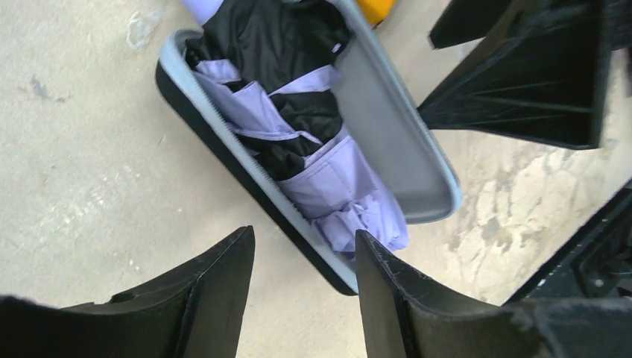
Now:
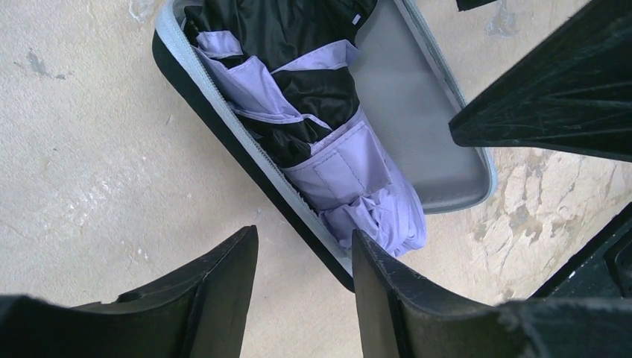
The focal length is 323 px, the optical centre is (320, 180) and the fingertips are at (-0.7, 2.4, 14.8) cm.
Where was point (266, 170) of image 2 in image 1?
[262, 184]
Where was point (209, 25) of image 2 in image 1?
[209, 55]
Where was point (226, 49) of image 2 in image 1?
[224, 76]
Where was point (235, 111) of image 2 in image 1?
[235, 131]
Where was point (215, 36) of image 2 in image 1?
[214, 64]
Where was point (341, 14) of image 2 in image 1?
[324, 44]
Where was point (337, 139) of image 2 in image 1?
[328, 152]
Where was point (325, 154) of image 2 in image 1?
[317, 166]
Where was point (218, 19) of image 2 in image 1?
[217, 50]
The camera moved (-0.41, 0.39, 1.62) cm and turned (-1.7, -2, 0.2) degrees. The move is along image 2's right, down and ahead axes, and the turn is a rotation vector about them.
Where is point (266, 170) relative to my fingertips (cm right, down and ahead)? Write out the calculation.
Match in image 1: (262, 184)
Lens distortion: small
With the camera's turn undone = (262, 184) rotated by (1.7, 2, -0.2) degrees = (274, 175)
Disparity in x = 274 - 266 = 8 px, too small to triangulate
Depth: about 13.7 cm
Right of the camera = (x - centre x) * depth / focal length = (266 - 320) * 13.7 / 323 = -2.3 cm
Down from the camera = (y - centre y) * depth / focal length = (170 - 180) * 13.7 / 323 = -0.4 cm
Offset = (right, down, depth) - fingertips = (-2.3, -0.4, 13.7) - (-0.7, 2.4, 14.8) = (-1.6, -2.8, -1.1) cm
Between the fingers? no
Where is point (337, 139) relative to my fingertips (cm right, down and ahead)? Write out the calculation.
Match in image 1: (328, 152)
Lens distortion: small
With the camera's turn undone = (328, 152) rotated by (1.7, 2, -0.2) degrees = (339, 142)
Disparity in y = 142 - 139 = 3 px, too small to triangulate
Depth: about 14.1 cm
Right of the camera = (x - centre x) * depth / focal length = (337 - 320) * 14.1 / 323 = 0.7 cm
Down from the camera = (y - centre y) * depth / focal length = (139 - 180) * 14.1 / 323 = -1.8 cm
Offset = (right, down, depth) - fingertips = (0.7, -1.8, 14.1) - (-0.7, 2.4, 14.8) = (1.4, -4.2, -0.7) cm
Between the fingers? no
